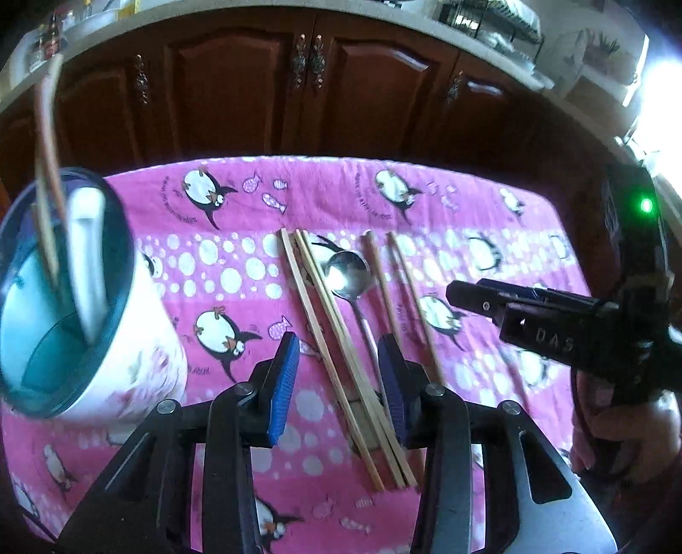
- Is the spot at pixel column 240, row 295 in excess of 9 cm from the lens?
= yep
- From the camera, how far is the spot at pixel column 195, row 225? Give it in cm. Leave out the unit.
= 21.8
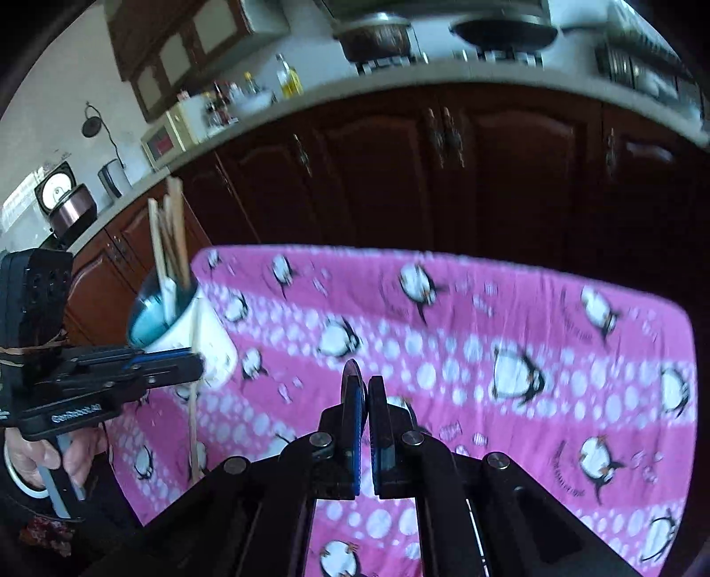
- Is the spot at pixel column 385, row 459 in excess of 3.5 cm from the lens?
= yep
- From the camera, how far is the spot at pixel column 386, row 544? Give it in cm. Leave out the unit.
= 15.6
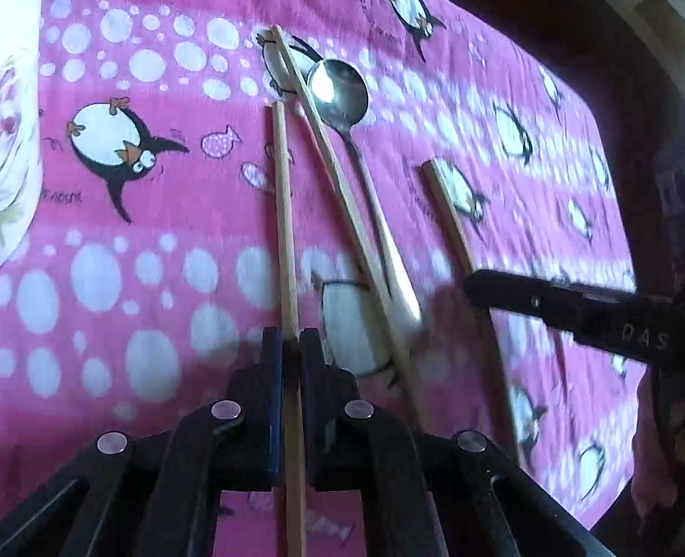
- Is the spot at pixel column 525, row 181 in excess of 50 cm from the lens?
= nope
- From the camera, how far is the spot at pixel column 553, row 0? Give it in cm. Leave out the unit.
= 61.8
